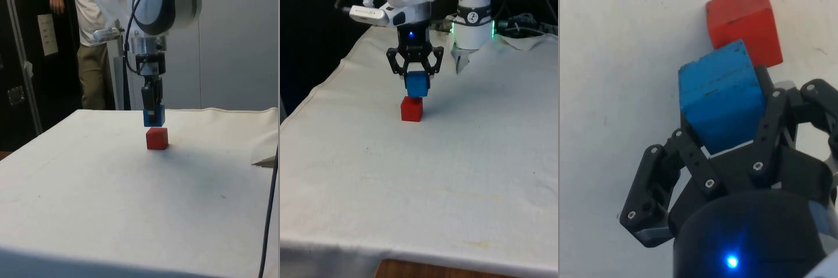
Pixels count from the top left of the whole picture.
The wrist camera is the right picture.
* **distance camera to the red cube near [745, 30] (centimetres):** 27.0
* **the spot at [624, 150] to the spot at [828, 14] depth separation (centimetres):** 10.0
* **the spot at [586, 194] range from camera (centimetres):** 46.9
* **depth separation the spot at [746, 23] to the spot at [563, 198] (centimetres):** 20.7
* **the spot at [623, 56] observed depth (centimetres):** 33.5
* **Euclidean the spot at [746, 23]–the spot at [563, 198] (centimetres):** 34.5
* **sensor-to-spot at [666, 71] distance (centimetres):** 34.7
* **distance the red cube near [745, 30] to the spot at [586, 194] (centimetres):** 31.4
